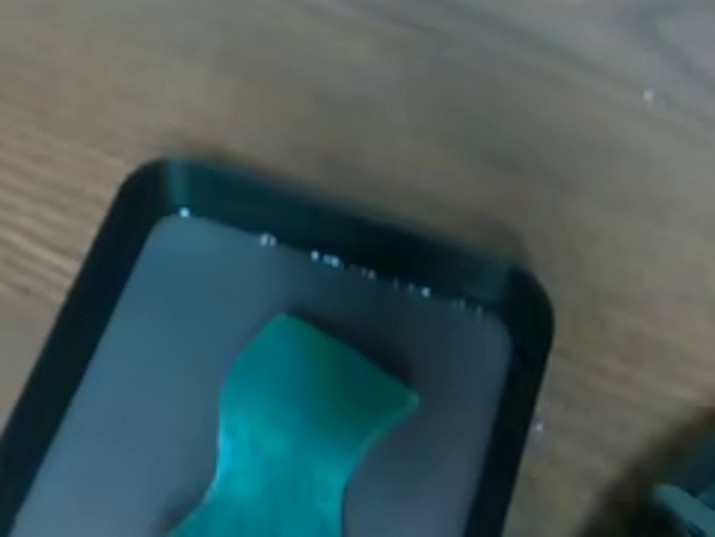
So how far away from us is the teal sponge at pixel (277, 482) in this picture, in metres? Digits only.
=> 0.374
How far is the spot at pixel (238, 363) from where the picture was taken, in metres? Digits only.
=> 0.393
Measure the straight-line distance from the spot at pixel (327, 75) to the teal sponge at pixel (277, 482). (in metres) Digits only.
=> 0.206
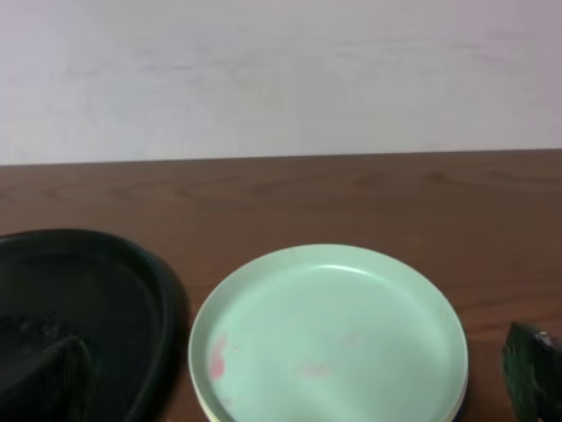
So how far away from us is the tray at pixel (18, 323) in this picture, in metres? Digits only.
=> 0.358
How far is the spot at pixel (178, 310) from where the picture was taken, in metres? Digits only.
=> 0.347
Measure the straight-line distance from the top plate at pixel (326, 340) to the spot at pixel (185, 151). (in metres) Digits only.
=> 0.430
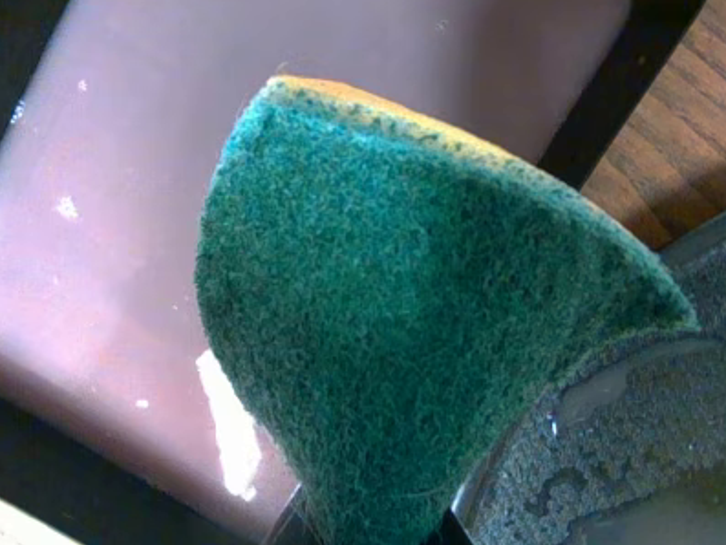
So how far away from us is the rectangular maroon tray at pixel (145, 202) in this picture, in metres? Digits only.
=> 0.223
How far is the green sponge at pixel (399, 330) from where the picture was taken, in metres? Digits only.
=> 0.065
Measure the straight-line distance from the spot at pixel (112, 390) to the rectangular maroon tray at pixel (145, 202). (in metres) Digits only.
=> 0.076
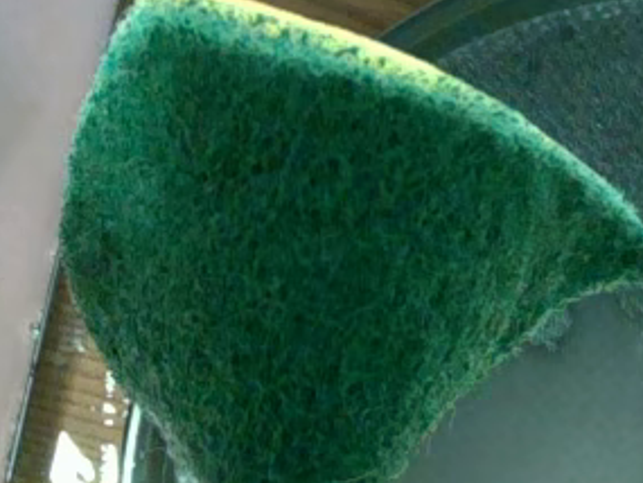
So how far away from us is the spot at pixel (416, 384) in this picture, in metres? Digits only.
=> 0.070
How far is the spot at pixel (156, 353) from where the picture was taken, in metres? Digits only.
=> 0.071
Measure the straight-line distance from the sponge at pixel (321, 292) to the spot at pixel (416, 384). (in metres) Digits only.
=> 0.013
